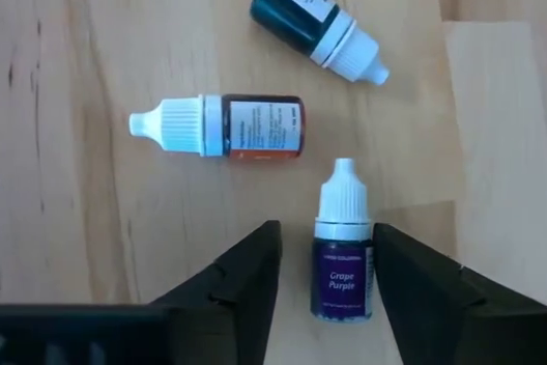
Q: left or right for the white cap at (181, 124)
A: left
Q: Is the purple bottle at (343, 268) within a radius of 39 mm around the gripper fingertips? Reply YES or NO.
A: YES
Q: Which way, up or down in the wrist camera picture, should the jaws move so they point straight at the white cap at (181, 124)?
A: up
